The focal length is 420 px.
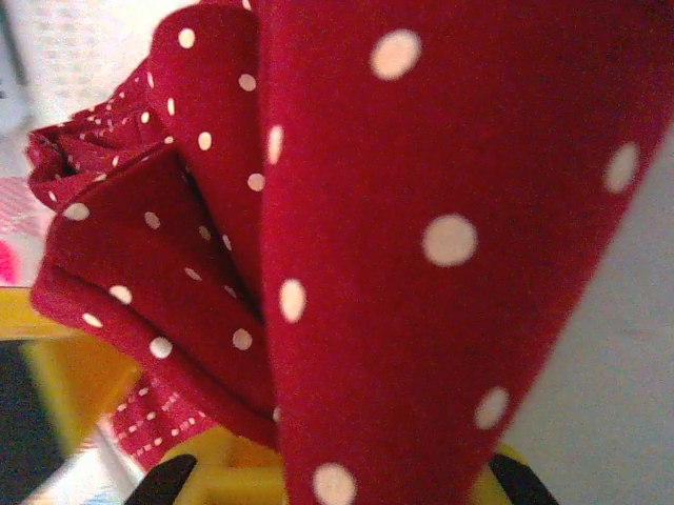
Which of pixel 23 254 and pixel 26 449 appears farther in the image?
pixel 23 254

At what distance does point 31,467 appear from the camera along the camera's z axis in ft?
0.342

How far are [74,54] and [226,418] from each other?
0.769 ft

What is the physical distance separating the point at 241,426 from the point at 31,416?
6.9 centimetres

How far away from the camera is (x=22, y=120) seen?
13.95 inches

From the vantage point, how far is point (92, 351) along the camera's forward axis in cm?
11.5

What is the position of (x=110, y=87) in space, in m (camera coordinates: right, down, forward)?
(-0.105, -0.078, 0.194)

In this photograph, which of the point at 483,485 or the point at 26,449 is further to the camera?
the point at 26,449

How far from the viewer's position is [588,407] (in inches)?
2.70

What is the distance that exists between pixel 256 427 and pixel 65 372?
6.8 centimetres

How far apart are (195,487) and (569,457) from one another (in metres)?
0.064

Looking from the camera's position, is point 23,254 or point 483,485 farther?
point 23,254

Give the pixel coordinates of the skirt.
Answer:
[421, 242]

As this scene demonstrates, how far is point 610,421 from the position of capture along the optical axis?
6.7 centimetres

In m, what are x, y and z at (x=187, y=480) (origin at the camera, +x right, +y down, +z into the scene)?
(-0.020, 0.031, 0.057)

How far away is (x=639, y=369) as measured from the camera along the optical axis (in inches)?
2.46

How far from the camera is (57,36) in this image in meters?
0.236

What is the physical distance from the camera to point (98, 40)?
189mm
